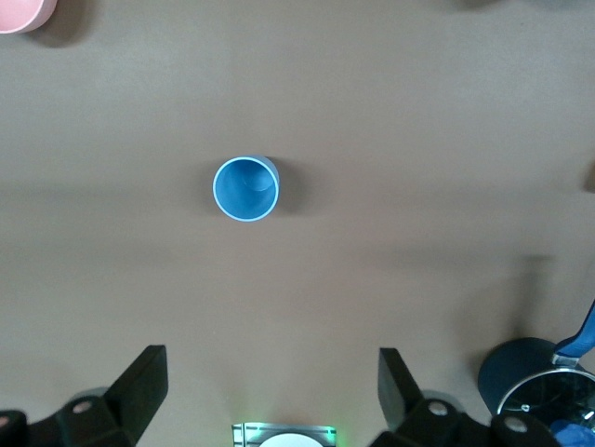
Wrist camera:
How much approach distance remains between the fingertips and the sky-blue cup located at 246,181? 0.376 m.
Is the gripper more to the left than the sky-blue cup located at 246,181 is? No.
